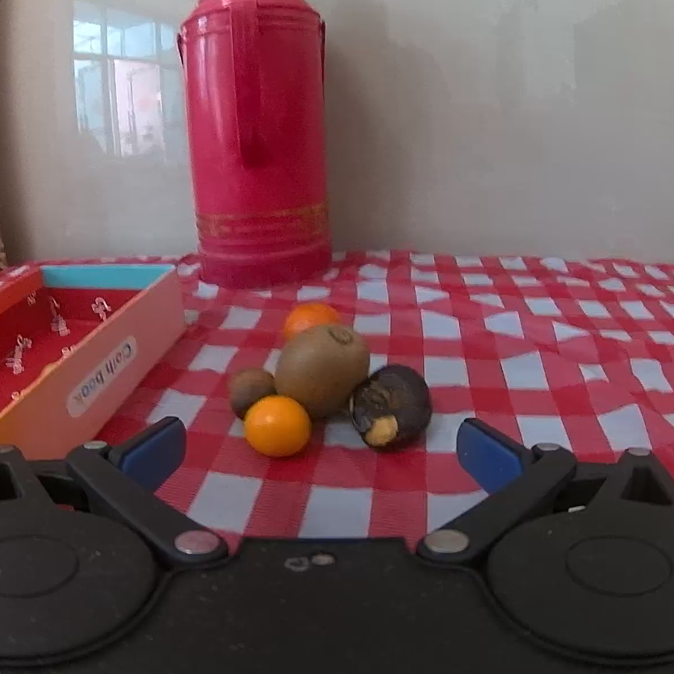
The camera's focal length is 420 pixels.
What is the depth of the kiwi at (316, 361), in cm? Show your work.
Actual size ≈ 4.2 cm
Edge pixels: (288, 342), (354, 389)
Apparent size = sqrt((354 - 288)^2 + (389 - 342)^2) = 81 px
Depth = focal length * actual size / apparent size = 420 * 4.2 / 81 = 21.8 cm
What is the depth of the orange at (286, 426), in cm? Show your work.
Actual size ≈ 3.3 cm
Edge pixels: (245, 426), (310, 426)
Apparent size = 310 - 245 = 65 px
Depth = focal length * actual size / apparent size = 420 * 3.3 / 65 = 21.3 cm
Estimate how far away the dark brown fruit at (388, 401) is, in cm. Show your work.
Actual size ≈ 4.1 cm
Edge pixels: (372, 374), (411, 440)
Apparent size = sqrt((411 - 372)^2 + (440 - 374)^2) = 77 px
Depth = focal length * actual size / apparent size = 420 * 4.1 / 77 = 22.4 cm
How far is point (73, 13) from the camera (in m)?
0.435
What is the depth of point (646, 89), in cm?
36.9
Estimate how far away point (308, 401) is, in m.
0.214
